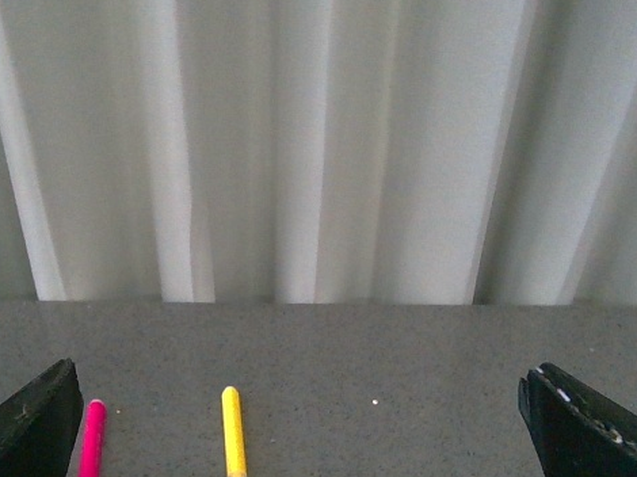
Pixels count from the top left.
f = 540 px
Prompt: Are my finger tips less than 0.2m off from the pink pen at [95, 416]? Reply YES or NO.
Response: NO

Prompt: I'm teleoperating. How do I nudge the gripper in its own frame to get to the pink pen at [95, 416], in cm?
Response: 14.4 left, 28.9 down, 26.4 forward

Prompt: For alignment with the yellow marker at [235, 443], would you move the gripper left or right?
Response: left

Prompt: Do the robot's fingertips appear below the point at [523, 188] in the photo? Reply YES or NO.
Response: YES

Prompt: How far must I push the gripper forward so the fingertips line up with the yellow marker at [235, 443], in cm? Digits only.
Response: 23.4

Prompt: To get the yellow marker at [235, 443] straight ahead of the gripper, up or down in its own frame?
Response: down

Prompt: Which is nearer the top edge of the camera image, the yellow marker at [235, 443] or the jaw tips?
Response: the jaw tips

